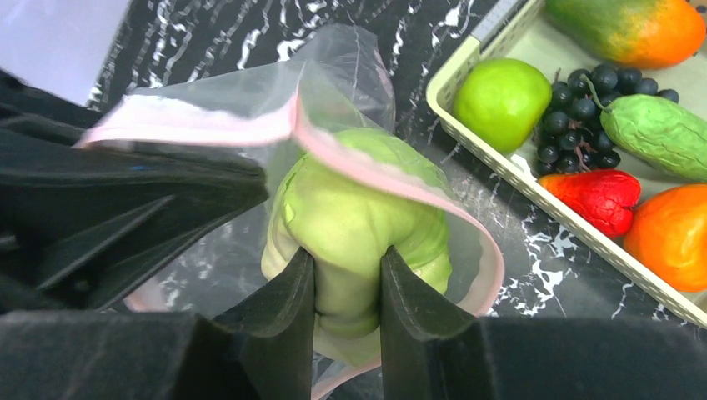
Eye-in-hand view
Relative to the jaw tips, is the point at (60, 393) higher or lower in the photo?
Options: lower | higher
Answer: lower
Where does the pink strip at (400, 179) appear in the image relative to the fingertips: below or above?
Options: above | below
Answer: above
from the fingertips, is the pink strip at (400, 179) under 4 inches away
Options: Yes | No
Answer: Yes
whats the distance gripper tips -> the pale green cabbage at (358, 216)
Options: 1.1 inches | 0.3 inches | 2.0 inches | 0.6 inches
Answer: 1.1 inches
